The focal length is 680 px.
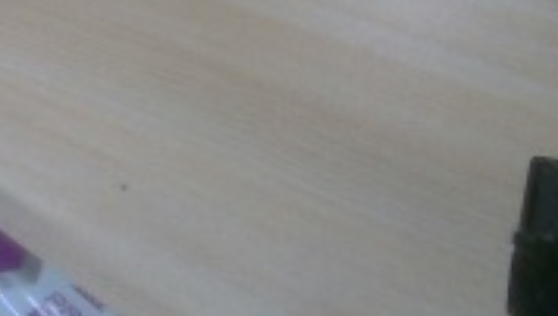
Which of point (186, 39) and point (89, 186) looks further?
point (186, 39)

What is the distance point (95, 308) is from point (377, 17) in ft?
0.41

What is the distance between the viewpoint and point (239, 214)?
16.6 cm

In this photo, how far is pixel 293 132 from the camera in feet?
0.59

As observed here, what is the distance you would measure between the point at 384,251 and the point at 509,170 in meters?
0.04

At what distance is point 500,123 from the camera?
7.32 inches

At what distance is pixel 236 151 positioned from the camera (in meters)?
0.18

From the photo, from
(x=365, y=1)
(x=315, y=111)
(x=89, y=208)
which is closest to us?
(x=89, y=208)

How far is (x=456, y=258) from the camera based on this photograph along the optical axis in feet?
0.54

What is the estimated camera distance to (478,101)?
0.19m

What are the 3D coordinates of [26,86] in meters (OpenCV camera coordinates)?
(-0.071, -0.020, 0.184)

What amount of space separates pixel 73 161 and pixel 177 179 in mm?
28

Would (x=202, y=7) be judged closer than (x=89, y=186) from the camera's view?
No

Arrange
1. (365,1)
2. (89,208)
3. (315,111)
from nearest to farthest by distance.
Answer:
1. (89,208)
2. (315,111)
3. (365,1)

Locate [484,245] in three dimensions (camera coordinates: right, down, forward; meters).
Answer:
(0.047, 0.020, 0.166)

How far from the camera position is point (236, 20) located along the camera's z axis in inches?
7.94

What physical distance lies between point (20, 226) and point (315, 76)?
0.289 feet

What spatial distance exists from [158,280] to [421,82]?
90 mm

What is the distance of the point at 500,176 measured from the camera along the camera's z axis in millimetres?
177

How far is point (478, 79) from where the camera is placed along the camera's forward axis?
19.4 centimetres

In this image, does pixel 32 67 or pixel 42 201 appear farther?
pixel 32 67

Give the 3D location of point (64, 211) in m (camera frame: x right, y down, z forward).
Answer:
(-0.053, 0.013, 0.163)

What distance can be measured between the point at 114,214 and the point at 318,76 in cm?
6.8
